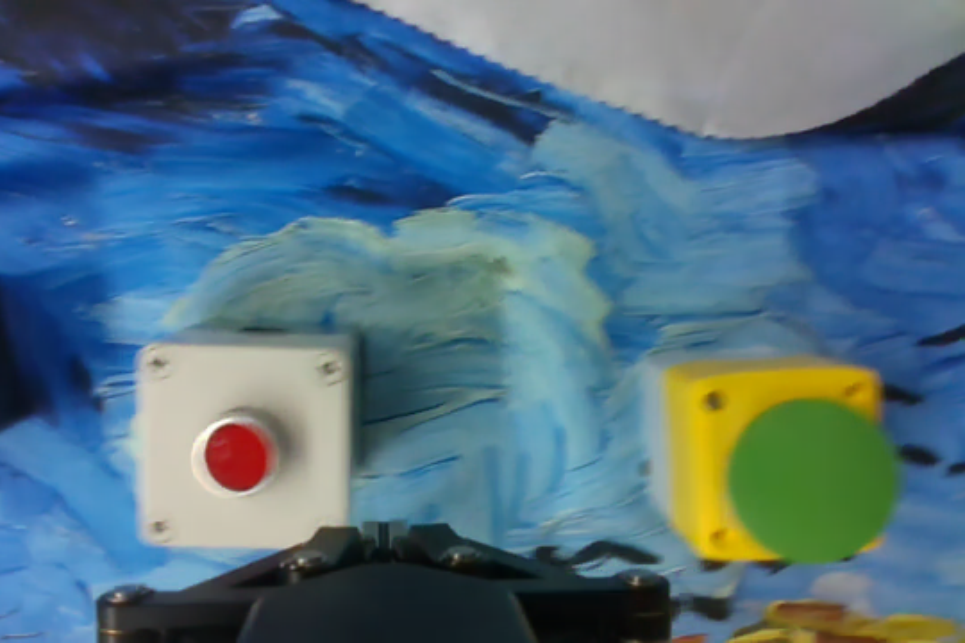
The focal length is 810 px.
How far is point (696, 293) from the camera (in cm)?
36.1
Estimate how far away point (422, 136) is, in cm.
35.5
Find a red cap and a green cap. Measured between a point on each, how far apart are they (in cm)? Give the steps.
Red cap: at (245, 443), depth: about 27.4 cm
Green cap: at (767, 459), depth: about 28.4 cm
Offset across the image: about 18.1 cm
Depth offset = 28.4 - 27.4 = 1.0 cm
Total distance = sqrt(offset across the image^2 + depth offset^2) = sqrt(18.1^2 + 1.0^2) = 18.1 cm
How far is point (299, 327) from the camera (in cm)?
36.4
